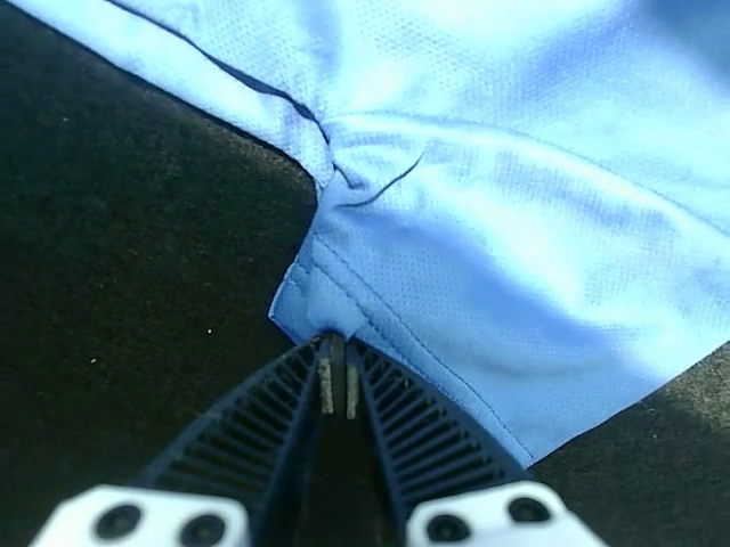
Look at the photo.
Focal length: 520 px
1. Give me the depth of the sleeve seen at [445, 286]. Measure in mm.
Around 158 mm.
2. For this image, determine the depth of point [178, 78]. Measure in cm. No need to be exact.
Around 15 cm.
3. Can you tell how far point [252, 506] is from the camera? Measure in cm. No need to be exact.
Around 8 cm.
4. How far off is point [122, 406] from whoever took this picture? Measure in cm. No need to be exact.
Around 19 cm.
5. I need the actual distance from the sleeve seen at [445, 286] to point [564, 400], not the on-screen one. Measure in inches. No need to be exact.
Around 2 in.
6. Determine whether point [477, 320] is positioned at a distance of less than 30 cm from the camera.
Yes.
